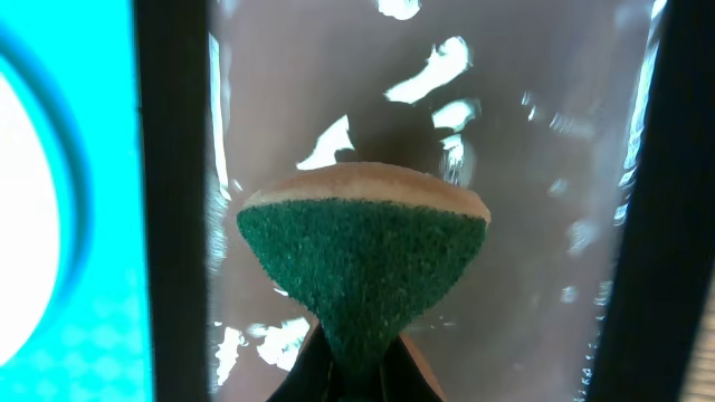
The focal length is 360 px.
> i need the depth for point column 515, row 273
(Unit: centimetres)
about 15.6 centimetres
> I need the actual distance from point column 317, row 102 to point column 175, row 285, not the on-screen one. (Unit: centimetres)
about 10.0 centimetres
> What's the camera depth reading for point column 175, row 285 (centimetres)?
about 15.6 centimetres
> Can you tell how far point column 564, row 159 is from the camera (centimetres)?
about 14.5 centimetres
